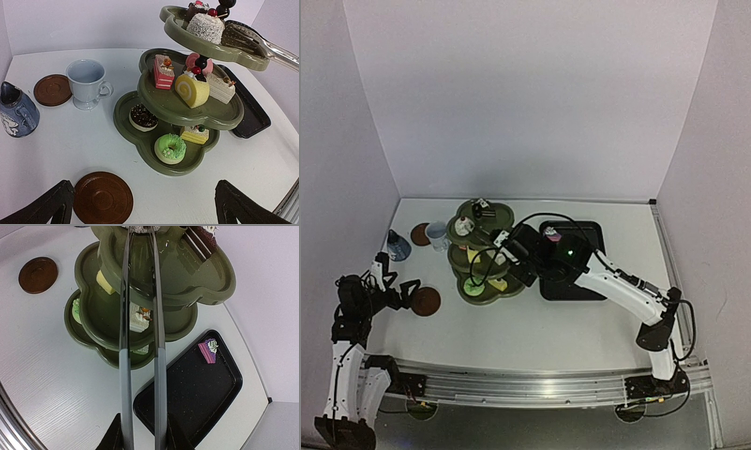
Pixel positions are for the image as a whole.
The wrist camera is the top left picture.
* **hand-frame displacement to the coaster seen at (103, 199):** left by 2.9 in; down by 6.8 in; forward by 4.0 in
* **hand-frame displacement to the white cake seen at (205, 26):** right by 3.1 in; up by 3.9 in; forward by 6.2 in
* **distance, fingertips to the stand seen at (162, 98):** 7.8 in
